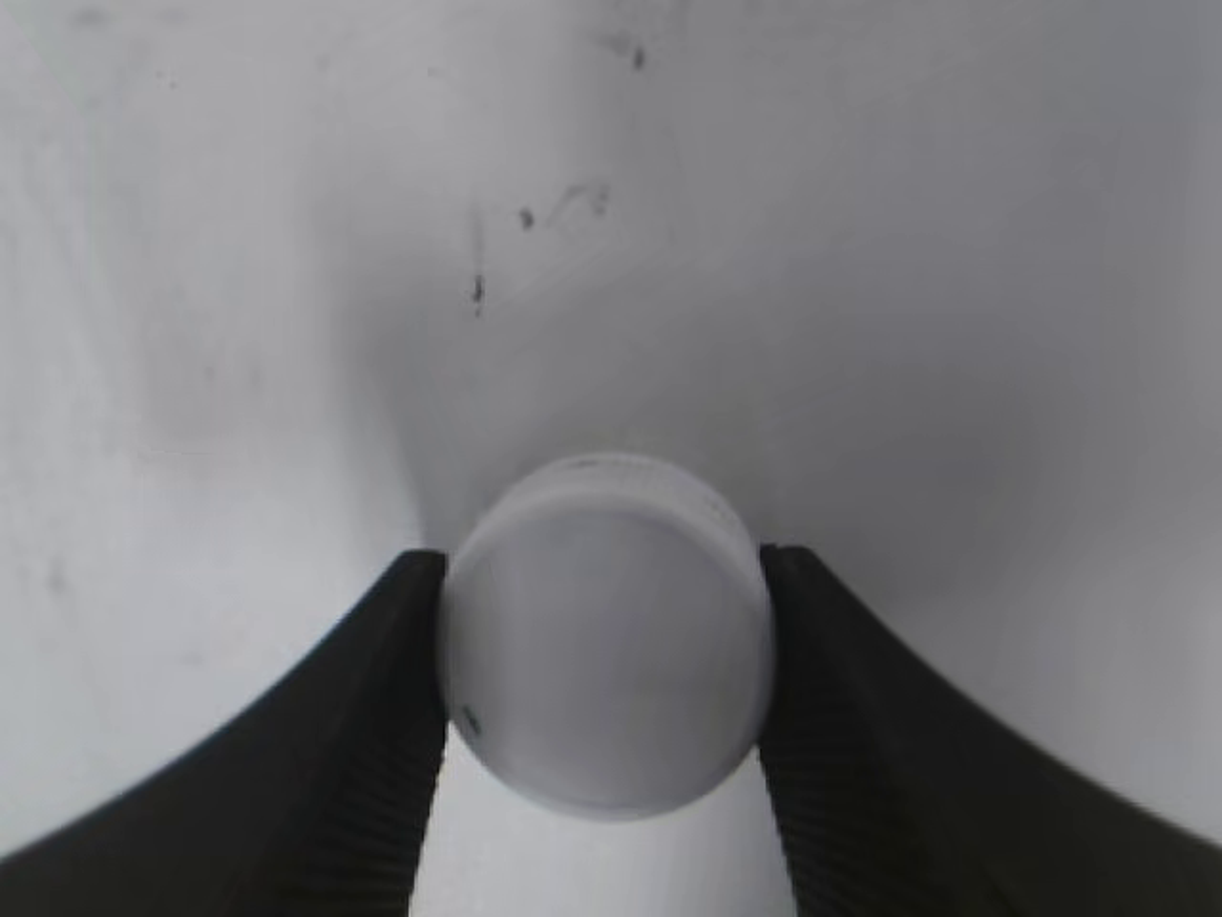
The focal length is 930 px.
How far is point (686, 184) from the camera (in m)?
0.107
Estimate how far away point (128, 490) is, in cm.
12.6
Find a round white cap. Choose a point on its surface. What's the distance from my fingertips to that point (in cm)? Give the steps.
Where the fingertips would meet: pixel (606, 620), depth ≈ 12.1 cm
Round white cap: pixel (606, 635), depth ≈ 10.6 cm
Forward = object depth − fingertip depth = 10.6 − 12.1 = -1.5 cm
Right of the fingertips ≈ 0.0 cm
Down from the fingertips ≈ -0.2 cm
Total distance = √(forward² + right² + down²) = √((-1.5)² + 0.0² + (-0.2)²) = 1.5 cm
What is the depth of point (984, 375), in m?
0.113
